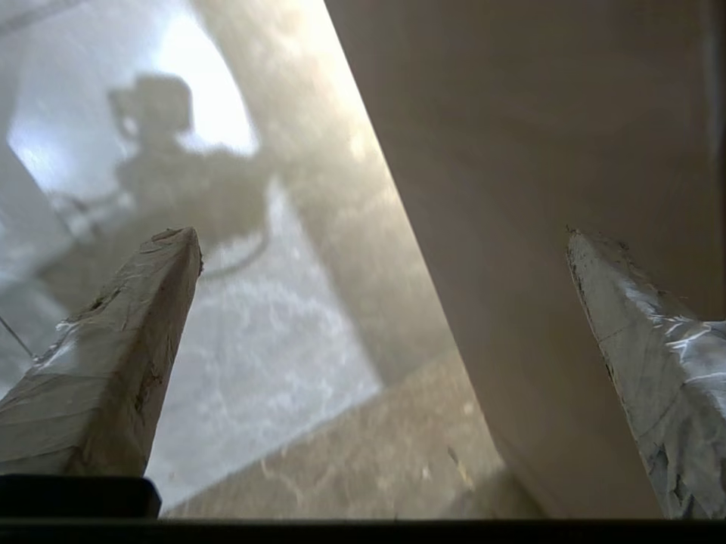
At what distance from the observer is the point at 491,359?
360 millimetres

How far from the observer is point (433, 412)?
2.001 feet

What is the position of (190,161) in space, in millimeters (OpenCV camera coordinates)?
(-180, -116, 499)

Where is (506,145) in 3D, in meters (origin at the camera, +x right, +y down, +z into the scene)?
(0.057, -0.051, 0.196)

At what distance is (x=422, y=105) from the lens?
0.829 feet

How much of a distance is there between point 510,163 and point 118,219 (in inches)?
16.98

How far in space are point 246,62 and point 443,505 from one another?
0.501 meters

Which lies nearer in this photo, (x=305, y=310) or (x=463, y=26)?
(x=463, y=26)

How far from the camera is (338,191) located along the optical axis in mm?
560

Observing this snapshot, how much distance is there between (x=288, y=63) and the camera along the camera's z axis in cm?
50.1

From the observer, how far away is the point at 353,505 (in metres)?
0.543

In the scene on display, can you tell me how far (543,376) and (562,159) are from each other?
16.2 cm

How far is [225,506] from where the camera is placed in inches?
24.59

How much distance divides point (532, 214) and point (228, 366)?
0.461 meters

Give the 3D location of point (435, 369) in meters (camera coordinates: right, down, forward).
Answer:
(0.099, 0.133, 0.666)

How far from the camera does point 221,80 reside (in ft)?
1.594

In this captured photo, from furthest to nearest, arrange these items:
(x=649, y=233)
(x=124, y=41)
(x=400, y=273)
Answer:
1. (x=400, y=273)
2. (x=124, y=41)
3. (x=649, y=233)

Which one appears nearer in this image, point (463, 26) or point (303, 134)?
point (463, 26)

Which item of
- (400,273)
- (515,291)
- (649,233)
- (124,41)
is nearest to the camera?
(649,233)

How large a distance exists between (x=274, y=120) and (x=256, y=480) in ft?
1.468

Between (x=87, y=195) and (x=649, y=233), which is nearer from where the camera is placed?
(x=649, y=233)

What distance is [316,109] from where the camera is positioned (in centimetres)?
52.5

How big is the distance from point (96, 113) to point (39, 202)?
0.347 ft
